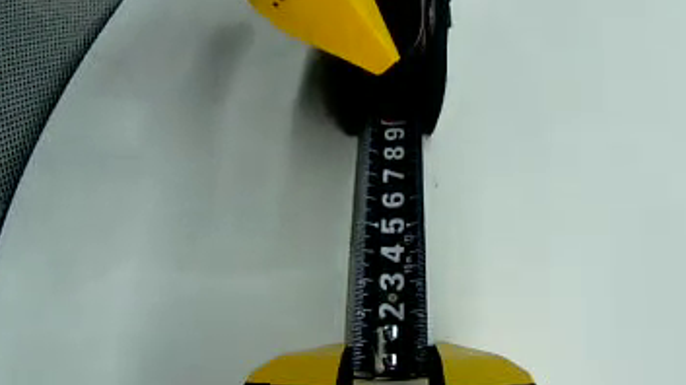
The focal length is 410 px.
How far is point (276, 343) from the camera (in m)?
0.131
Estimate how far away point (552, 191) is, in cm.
15.5
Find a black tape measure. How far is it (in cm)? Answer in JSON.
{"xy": [387, 240], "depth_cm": 12.8}
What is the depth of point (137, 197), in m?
0.167
